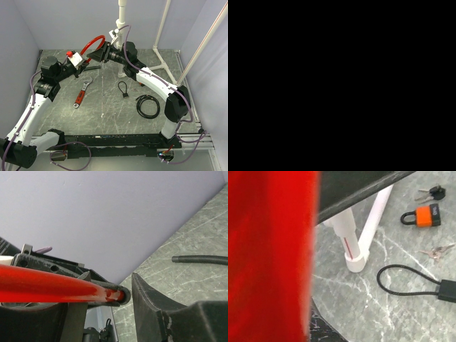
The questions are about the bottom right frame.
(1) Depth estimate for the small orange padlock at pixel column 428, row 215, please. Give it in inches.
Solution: 22
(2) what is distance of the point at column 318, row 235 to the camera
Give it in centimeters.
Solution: 62
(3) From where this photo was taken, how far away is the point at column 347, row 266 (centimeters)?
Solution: 56
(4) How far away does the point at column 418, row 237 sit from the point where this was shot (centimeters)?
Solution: 57
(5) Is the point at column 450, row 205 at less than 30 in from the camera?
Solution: Yes.
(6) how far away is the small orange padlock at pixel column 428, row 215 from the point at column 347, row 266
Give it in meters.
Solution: 0.18
